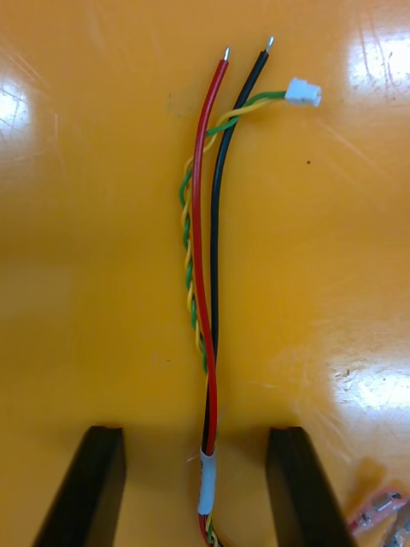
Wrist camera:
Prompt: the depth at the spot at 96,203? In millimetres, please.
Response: 82 mm.

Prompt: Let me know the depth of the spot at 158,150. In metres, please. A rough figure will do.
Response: 0.08 m.

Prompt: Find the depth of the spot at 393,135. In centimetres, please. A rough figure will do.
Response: 8 cm.

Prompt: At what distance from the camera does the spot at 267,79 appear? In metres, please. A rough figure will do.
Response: 0.07 m.

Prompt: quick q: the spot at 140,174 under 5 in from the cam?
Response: Yes.

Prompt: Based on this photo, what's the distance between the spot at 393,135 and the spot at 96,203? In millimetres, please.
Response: 71 mm.

